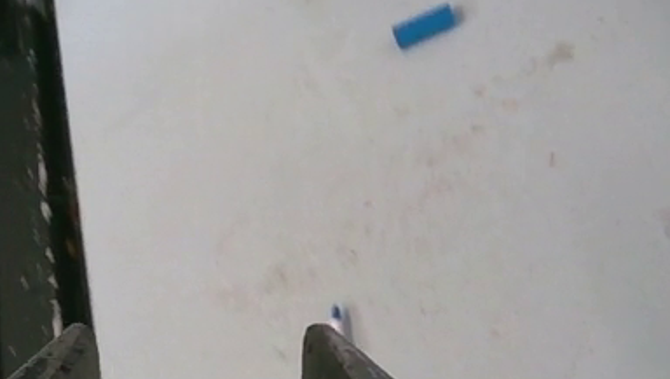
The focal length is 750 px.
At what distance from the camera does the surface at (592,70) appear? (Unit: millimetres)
377 millimetres
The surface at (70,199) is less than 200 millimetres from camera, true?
nope
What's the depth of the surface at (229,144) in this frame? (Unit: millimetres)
416 millimetres
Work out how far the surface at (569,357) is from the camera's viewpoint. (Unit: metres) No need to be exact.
0.32 metres
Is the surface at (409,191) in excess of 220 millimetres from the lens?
yep
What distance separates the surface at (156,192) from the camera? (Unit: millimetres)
415 millimetres
